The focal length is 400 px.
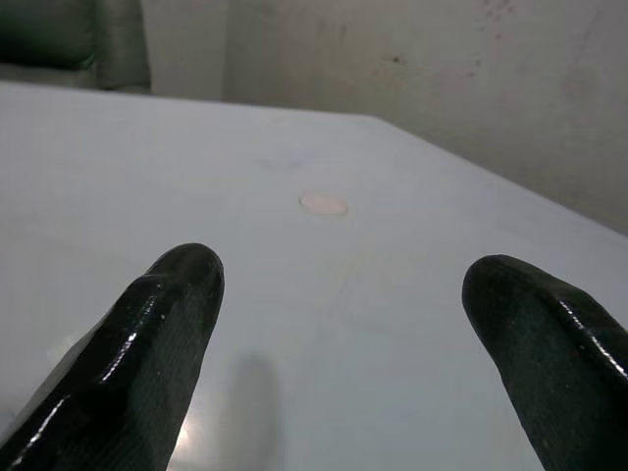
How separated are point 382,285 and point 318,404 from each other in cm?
12.3

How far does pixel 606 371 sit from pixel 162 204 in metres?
0.335

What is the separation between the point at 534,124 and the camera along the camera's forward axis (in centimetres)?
83.1

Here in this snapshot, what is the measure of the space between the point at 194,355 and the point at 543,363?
0.225ft

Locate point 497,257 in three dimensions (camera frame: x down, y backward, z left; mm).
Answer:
(6, -96, -44)

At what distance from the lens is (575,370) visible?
0.214 feet

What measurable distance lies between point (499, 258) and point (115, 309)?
8.3 cm

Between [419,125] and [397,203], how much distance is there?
0.531 m

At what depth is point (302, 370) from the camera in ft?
0.710

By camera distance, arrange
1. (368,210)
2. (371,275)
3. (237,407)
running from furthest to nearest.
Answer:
1. (368,210)
2. (371,275)
3. (237,407)

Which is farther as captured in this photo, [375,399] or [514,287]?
[375,399]

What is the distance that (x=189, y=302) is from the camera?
0.078 meters

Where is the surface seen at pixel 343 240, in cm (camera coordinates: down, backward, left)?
(0.6, -35.1, -2.3)

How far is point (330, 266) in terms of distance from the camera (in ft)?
1.022

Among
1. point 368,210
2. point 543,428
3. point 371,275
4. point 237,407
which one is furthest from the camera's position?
point 368,210

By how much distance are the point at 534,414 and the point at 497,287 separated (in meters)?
0.027

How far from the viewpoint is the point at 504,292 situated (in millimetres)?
87

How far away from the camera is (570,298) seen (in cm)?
7.3

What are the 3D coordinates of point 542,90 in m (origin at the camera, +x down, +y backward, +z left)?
(-0.296, -0.816, -0.465)

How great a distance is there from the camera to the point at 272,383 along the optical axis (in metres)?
0.206

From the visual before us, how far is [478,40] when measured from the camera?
0.833m

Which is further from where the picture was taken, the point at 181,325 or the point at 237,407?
the point at 237,407

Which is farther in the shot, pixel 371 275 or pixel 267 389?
pixel 371 275
